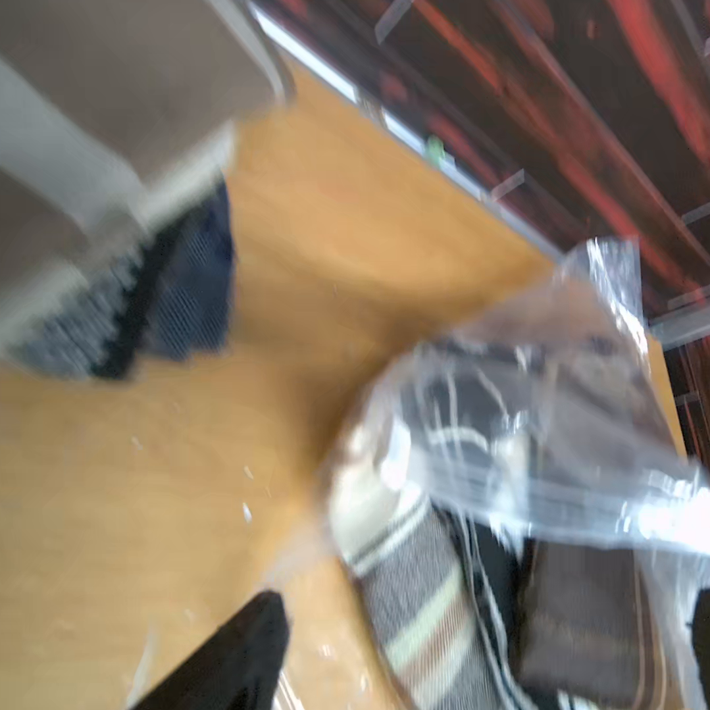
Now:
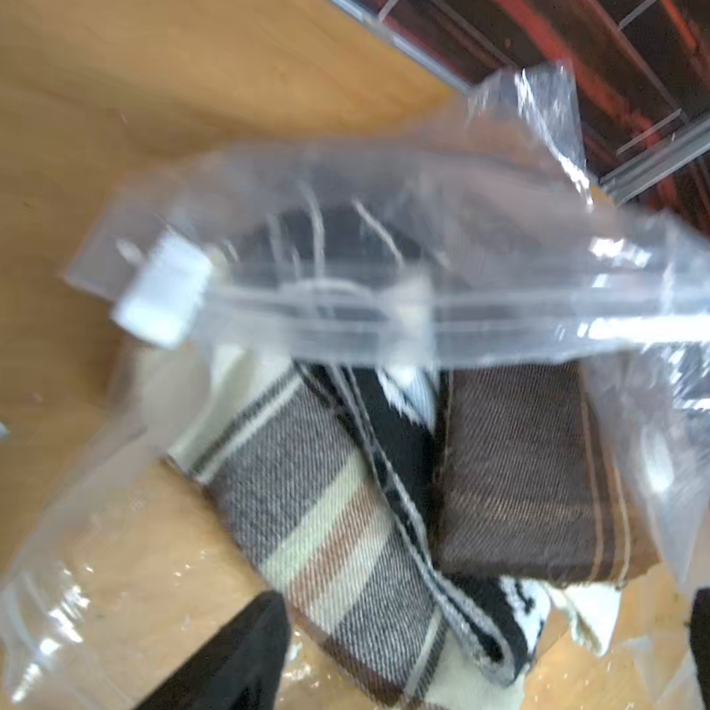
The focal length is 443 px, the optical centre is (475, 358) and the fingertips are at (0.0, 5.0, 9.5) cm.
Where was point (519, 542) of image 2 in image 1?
[580, 665]
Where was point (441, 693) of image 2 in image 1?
out of view
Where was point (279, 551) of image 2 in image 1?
[400, 637]
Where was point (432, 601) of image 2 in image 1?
[498, 703]
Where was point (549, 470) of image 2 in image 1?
[608, 608]
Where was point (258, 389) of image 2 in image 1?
[404, 507]
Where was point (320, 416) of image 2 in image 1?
[438, 531]
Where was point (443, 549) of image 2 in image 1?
[522, 660]
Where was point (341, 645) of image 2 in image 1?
out of view
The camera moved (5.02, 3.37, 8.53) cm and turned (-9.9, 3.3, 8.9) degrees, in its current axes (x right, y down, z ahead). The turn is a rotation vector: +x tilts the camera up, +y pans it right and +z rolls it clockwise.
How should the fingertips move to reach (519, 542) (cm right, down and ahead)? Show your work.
Same point in image 1: (580, 665)
Lens distortion: small
With the camera's turn undone = (580, 665) rotated by (9.9, -3.3, -8.9) degrees = (581, 545)
Parallax in x = 581 - 519 = 62 px
Pixels from centre = 581 - 475 = 106 px
Depth = (focal length × move right - pixels from centre × move ahead) / parallax = (443 × 5.02 - 106 × 8.53) / 62 = (2223.86 - 904.18) / 62 = 1319.68 / 62 = 21.3 cm
Right of the camera ≈ 2.1 cm
Down from the camera ≈ 8.3 cm
Offset = (right, down, depth) - fingertips = (2.1, 8.3, 21.3) - (0.0, 5.0, 9.5) = (2.1, 3.3, 11.8) cm
Between the fingers? no
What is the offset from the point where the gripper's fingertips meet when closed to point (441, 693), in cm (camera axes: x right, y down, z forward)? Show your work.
Same point in image 1: out of view, so can't triangulate
Depth ≈ 22.0 cm
Right of the camera ≈ -1.7 cm
Down from the camera ≈ 15.6 cm
Offset = (right, down, depth) - fingertips = (-1.7, 15.6, 22.0) - (0.0, 5.0, 9.5) = (-1.7, 10.6, 12.5) cm
Between the fingers? no
